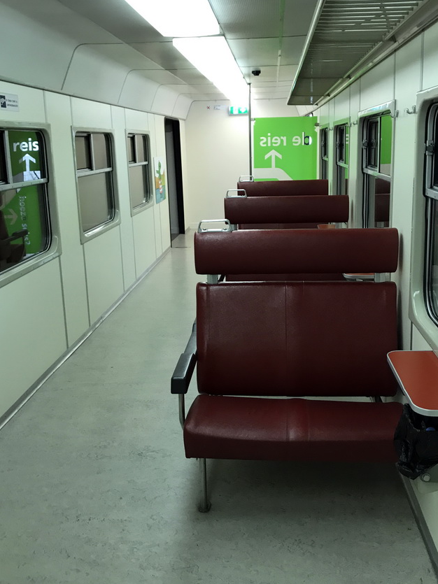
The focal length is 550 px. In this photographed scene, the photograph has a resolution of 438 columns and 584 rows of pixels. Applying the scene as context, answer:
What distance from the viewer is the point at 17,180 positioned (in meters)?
3.94

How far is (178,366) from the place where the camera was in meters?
2.84

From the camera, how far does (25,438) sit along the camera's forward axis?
3516 mm

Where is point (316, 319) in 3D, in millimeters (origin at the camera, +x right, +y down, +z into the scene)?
(517, 147, 2897)

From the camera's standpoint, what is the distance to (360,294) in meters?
2.87

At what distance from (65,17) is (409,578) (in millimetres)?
3817

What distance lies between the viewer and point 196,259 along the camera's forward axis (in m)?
2.93

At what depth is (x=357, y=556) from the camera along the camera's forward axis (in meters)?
2.43

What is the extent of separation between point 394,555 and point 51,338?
305cm

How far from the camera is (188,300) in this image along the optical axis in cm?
648

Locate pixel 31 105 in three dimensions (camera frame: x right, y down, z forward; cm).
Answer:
(-140, -139, 405)

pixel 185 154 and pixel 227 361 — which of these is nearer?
pixel 227 361

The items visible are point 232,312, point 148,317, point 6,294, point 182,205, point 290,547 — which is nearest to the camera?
point 290,547

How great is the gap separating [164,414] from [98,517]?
3.52 feet

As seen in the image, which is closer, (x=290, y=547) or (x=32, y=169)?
(x=290, y=547)

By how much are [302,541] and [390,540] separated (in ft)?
1.30

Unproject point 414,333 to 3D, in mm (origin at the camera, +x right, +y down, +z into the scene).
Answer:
(972, 204, 2709)

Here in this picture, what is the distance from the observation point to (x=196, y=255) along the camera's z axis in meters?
2.90

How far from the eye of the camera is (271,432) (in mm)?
2545

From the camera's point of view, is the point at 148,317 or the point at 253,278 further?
the point at 148,317

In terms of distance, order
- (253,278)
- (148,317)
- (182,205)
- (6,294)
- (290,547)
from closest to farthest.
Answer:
(290,547)
(6,294)
(253,278)
(148,317)
(182,205)

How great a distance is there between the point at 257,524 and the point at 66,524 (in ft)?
3.03

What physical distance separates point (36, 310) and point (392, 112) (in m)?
2.87
